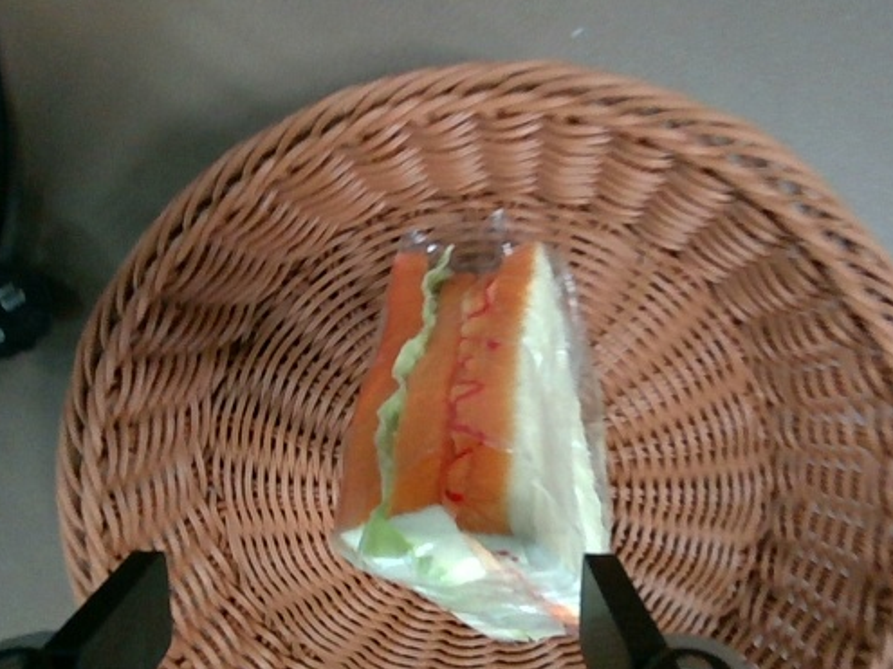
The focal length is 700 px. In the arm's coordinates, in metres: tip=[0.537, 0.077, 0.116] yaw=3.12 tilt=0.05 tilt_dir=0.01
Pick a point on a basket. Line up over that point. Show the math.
Basket: pixel (717, 260)
Spot straight below the gripper: (380, 565)
Error right in the image ≈ 0.107 m
Error up in the image ≈ 0.064 m
Image right, in the arm's axes = (cos(yaw), sin(yaw)) = (cos(3.12), sin(3.12)) = (-1.000, 0.022)
Image up, in the arm's axes = (-sin(yaw), cos(yaw)) = (-0.022, -1.000)
Move = error right * image right + error up * image up = 0.107 * (-1.000, 0.022) + 0.064 * (-0.022, -1.000) = (-0.108, -0.062) m
Target = tip + move = (0.537, 0.077) + (-0.108, -0.062) = (0.429, 0.015) m
Length of the move = sqrt((-0.108)^2 + (-0.062)^2) = 0.125 m
Lined up to begin with (within 0.02 m)? 0.125 >= 0.02, so no
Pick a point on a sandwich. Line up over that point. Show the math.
Sandwich: pixel (473, 422)
Spot straight below the gripper: (380, 565)
Error right in the image ≈ 0.022 m
Error up in the image ≈ 0.033 m
Image right, in the arm's axes = (cos(yaw), sin(yaw)) = (cos(3.12), sin(3.12)) = (-1.000, 0.022)
Image up, in the arm's axes = (-sin(yaw), cos(yaw)) = (-0.022, -1.000)
Move = error right * image right + error up * image up = 0.022 * (-1.000, 0.022) + 0.033 * (-0.022, -1.000) = (-0.023, -0.033) m
Target = tip + move = (0.537, 0.077) + (-0.023, -0.033) = (0.514, 0.044) m
Length of the move = sqrt((-0.023)^2 + (-0.033)^2) = 0.040 m
Lined up to begin with (within 0.02 m)? 0.040 >= 0.02, so no
